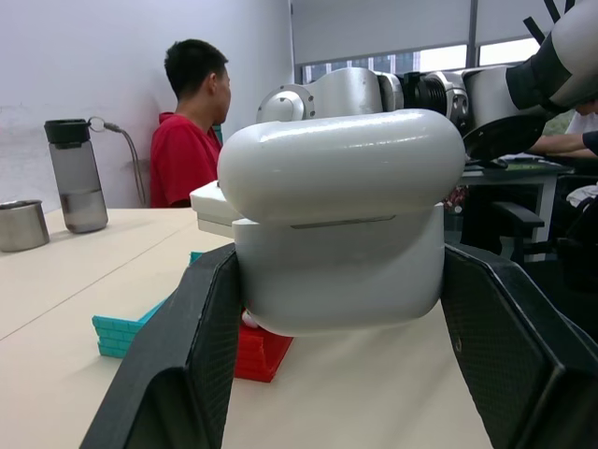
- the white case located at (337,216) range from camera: 8 centimeters.
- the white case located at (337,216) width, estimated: 5 centimeters.
